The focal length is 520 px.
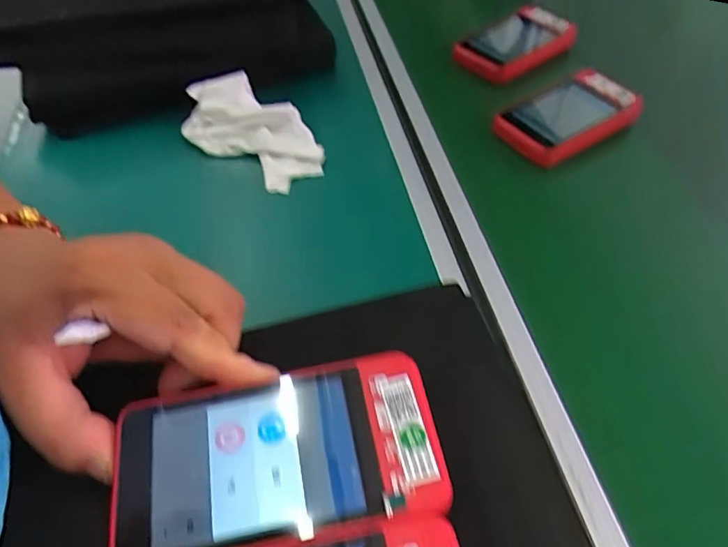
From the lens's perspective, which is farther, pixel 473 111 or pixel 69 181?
pixel 473 111

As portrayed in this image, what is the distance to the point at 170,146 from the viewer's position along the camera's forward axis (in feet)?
1.405

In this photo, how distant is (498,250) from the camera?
56.3 cm

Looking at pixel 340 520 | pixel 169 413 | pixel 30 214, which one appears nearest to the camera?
pixel 340 520

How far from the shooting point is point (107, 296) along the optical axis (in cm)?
19.7

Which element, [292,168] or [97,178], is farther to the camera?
[97,178]

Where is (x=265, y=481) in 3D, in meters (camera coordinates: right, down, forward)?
(-0.036, 0.075, 0.189)

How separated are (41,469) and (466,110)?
0.461 m

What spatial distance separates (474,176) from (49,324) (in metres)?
0.430

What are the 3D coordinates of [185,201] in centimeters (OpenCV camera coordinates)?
(-16.6, -6.7, 48.6)

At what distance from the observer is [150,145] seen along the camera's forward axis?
438 mm

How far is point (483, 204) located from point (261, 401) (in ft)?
1.299

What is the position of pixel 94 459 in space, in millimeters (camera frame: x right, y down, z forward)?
(-101, 70, 197)

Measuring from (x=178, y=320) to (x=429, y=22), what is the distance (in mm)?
675

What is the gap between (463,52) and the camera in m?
0.509

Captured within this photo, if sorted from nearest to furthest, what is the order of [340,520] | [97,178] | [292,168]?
[340,520] → [292,168] → [97,178]

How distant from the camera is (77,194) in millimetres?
481

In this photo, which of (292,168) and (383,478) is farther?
(292,168)

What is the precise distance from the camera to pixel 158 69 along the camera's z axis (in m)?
0.440

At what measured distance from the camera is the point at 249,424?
7.83 inches

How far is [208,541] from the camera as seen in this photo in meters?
0.178

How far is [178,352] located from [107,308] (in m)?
0.031

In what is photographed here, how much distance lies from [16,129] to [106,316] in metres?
0.337
